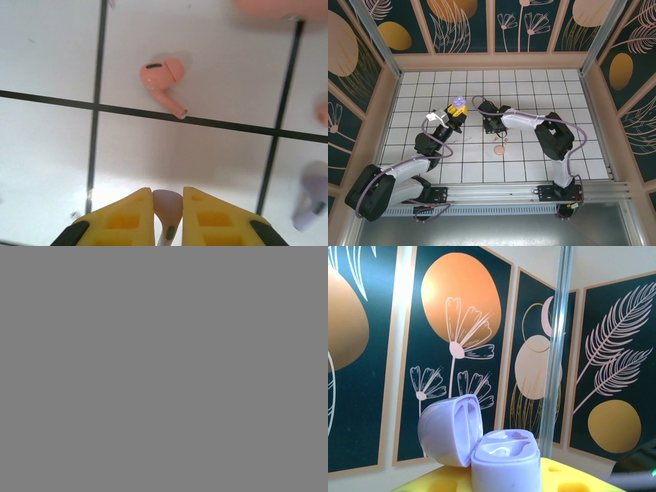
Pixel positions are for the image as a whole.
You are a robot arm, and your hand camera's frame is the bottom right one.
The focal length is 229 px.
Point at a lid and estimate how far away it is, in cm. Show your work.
Pixel: (451, 430)
Edges: (445, 399), (455, 466)
Size in pixels = sqrt((455 - 445)^2 + (466 - 399)^2) = 68 px
True size: about 2.1 cm
Distance from the camera = focal length * true size / size in pixels = 229 * 2.1 / 68 = 7.1 cm
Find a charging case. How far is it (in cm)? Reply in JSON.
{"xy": [506, 467], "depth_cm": 6.1}
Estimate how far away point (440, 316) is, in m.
0.602
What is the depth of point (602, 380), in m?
0.804
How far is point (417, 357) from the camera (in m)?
0.571
